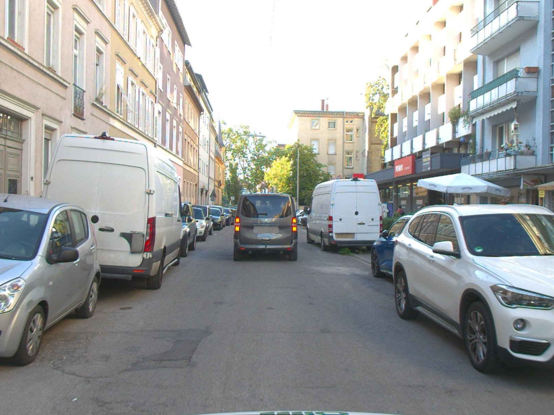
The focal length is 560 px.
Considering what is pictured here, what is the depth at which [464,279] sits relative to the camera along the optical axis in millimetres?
6027

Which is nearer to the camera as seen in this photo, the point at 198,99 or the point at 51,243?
the point at 51,243

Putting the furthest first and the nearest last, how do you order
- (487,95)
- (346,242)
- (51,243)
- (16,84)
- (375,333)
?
(487,95) → (346,242) → (16,84) → (375,333) → (51,243)

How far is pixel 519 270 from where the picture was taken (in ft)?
17.7

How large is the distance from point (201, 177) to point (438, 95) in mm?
25896

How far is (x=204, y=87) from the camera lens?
211 feet

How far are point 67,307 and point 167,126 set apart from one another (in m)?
31.0

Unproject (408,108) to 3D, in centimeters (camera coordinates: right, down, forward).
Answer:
(1408, -1010, 5986)

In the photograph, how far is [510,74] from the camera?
21.9 meters

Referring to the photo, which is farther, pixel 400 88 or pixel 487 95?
pixel 400 88

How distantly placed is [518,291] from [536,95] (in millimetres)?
18787

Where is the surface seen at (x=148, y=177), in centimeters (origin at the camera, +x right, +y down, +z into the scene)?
(-217, -48, 940)

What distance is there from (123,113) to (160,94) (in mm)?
9803

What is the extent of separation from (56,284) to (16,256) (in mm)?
613

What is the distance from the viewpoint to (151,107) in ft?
105

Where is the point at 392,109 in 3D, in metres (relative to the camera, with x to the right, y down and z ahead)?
(13.35, -10.86, 64.76)

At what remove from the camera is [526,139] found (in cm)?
2254

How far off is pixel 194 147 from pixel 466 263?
49.0 metres

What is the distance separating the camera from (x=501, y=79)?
22.6 meters

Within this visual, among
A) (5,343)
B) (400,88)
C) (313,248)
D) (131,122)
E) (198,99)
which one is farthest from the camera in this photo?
(400,88)

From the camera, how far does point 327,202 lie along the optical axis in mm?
20511

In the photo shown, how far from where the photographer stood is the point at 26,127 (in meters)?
14.8

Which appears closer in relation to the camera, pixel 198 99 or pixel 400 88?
pixel 198 99
